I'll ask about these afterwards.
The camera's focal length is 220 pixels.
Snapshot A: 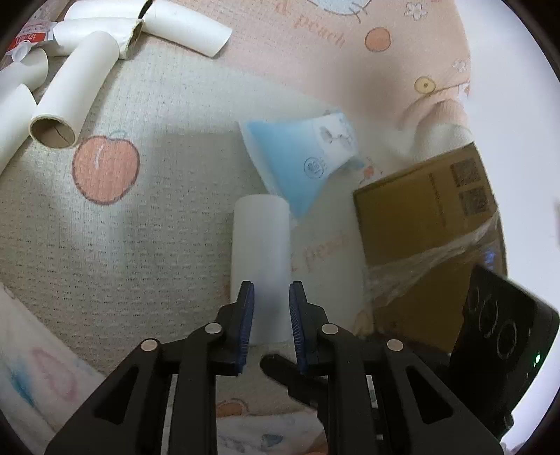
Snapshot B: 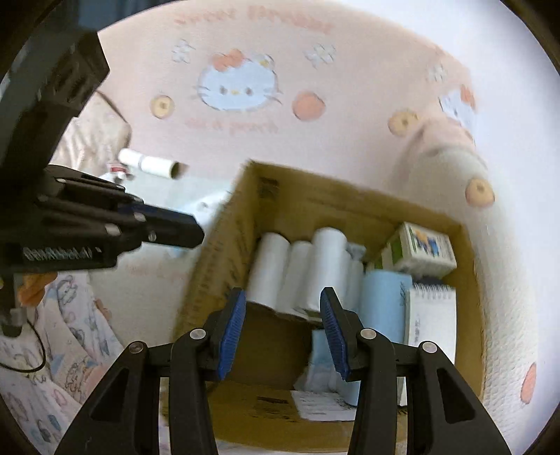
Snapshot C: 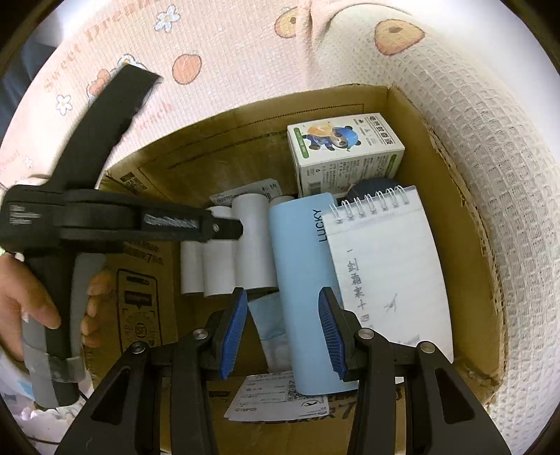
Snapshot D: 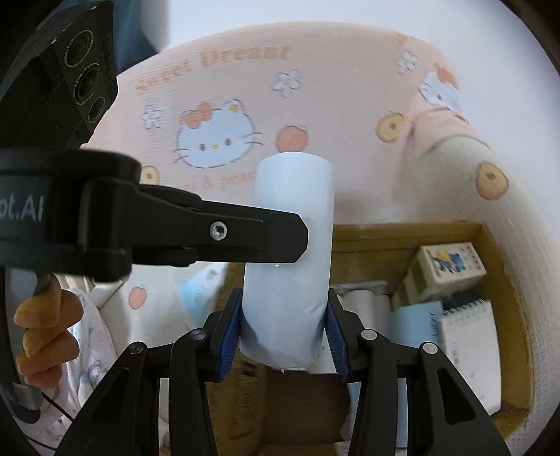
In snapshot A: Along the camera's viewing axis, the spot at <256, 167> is 19.2 cm out.
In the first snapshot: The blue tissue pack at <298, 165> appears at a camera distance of 20.0 cm.
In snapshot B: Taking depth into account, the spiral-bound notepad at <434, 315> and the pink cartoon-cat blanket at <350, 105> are 42.0 cm apart.
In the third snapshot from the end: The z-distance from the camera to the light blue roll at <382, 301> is 20.8 cm.
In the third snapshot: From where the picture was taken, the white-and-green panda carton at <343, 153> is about 15.5 cm away.
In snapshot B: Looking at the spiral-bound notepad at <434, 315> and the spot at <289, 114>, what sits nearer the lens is the spiral-bound notepad at <434, 315>.
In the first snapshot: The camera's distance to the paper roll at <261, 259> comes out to 13.1 cm.
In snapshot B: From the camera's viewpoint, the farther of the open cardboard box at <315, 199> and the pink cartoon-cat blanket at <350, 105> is the pink cartoon-cat blanket.
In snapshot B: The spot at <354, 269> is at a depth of 29.2 cm.
